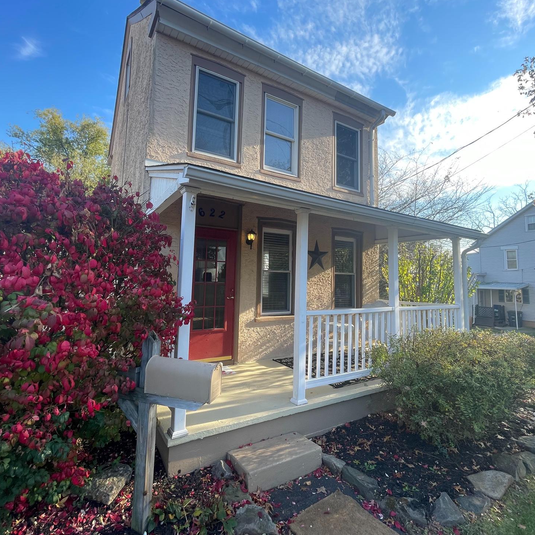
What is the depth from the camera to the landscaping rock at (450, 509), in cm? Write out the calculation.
Opposite edges: (440, 493), (465, 522)
Actual size across the view ≈ 32.5 cm
Size in pixels = √((465 − 440)² + (522 − 493)²) = 38 px
Focal length ≈ 310 px
Distance from the camera = focal length × actual size ÷ size in pixels = 310 × 32.5 ÷ 38 = 265.1 cm
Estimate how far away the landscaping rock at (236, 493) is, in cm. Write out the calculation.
Opposite edges: (222, 498), (251, 498)
Actual size across the view ≈ 24.6 cm
Size in pixels = 251 − 222 = 29 px
Distance from the camera = focal length × actual size ÷ size in pixels = 310 × 24.6 ÷ 29 = 263.0 cm
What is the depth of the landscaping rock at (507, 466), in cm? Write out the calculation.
Opposite edges: (493, 455), (526, 474)
Actual size across the view ≈ 40.3 cm
Size in pixels = √((526 − 493)² + (474 − 455)²) = 38 px
Distance from the camera = focal length × actual size ÷ size in pixels = 310 × 40.3 ÷ 38 = 328.8 cm
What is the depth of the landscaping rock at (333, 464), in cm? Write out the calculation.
Opposite edges: (322, 453), (344, 465)
Actual size across the view ≈ 26.7 cm
Size in pixels = √((344 − 322)² + (465 − 453)²) = 25 px
Distance from the camera = focal length × actual size ÷ size in pixels = 310 × 26.7 ÷ 25 = 331.1 cm
